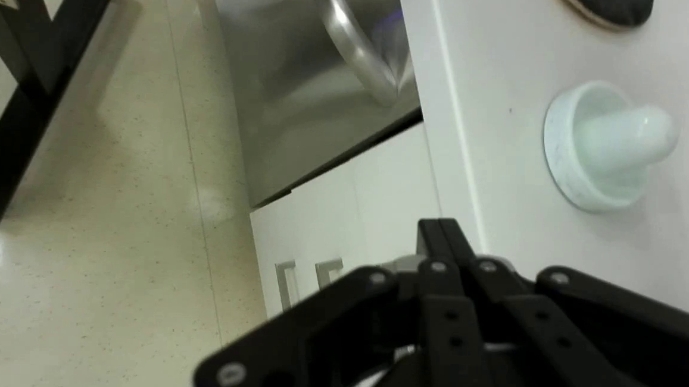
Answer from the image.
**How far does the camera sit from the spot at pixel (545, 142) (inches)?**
about 13.4 inches

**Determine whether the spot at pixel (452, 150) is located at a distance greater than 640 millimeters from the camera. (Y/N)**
N

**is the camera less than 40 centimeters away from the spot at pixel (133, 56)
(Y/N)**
N

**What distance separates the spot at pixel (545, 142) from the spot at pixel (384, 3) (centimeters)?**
about 18.1 centimeters

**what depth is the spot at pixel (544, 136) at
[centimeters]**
about 34.3 centimeters

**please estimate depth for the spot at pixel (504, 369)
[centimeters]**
about 8.8 centimeters

